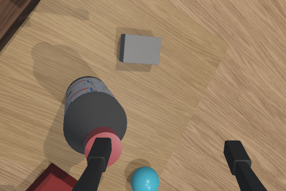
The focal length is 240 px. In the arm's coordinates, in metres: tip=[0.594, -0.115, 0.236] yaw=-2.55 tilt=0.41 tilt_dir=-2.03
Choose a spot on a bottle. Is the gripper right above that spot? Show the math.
Bottle: pixel (93, 116)
Spot straight below the gripper: (108, 81)
Offset right in the picture ≈ -0.039 m
Offset up in the picture ≈ -0.005 m
Picture right, in the arm's axes = (cos(yaw), sin(yaw)) = (cos(-2.55), sin(-2.55)) = (-0.830, -0.558)
Picture up, in the arm's axes = (-sin(yaw), cos(yaw)) = (0.558, -0.830)
Move = offset right · picture right + offset up · picture up = -0.039 · (-0.830, -0.558) + (-0.005) · (0.558, -0.830) = (0.030, 0.026) m
New position = tip + move = (0.594, -0.115) + (0.030, 0.026) = (0.624, -0.089) m
Length of the move = √(0.030² + 0.026²) = 0.040 m
Lined up (within 0.02 m)? 0.040 ≥ 0.02, so no
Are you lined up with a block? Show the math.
Block: pixel (139, 49)
Spot straight below the gripper: (108, 81)
Offset right in the picture ≈ 0.043 m
Offset up in the picture ≈ 0.051 m
Picture right, in the arm's axes = (cos(yaw), sin(yaw)) = (cos(-2.55), sin(-2.55)) = (-0.830, -0.558)
Picture up, in the arm's axes = (-sin(yaw), cos(yaw)) = (0.558, -0.830)
Move = offset right · picture right + offset up · picture up = 0.043 · (-0.830, -0.558) + 0.051 · (0.558, -0.830) = (-0.007, -0.066) m
New position = tip + move = (0.594, -0.115) + (-0.007, -0.066) = (0.587, -0.181) m
Length of the move = √((-0.007)² + (-0.066)²) = 0.066 m
Lined up (within 0.02 m)? 0.066 ≥ 0.02, so no
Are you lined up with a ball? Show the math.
Ball: pixel (145, 179)
Spot straight below the gripper: (108, 81)
Offset right in the picture ≈ 0.049 m
Offset up in the picture ≈ -0.153 m
Picture right, in the arm's axes = (cos(yaw), sin(yaw)) = (cos(-2.55), sin(-2.55)) = (-0.830, -0.558)
Picture up, in the arm's axes = (-sin(yaw), cos(yaw)) = (0.558, -0.830)
Move = offset right · picture right + offset up · picture up = 0.049 · (-0.830, -0.558) + (-0.153) · (0.558, -0.830) = (-0.126, 0.100) m
New position = tip + move = (0.594, -0.115) + (-0.126, 0.100) = (0.468, -0.015) m
Length of the move = √((-0.126)² + 0.100²) = 0.161 m
Lined up (within 0.02 m)? 0.161 ≥ 0.02, so no
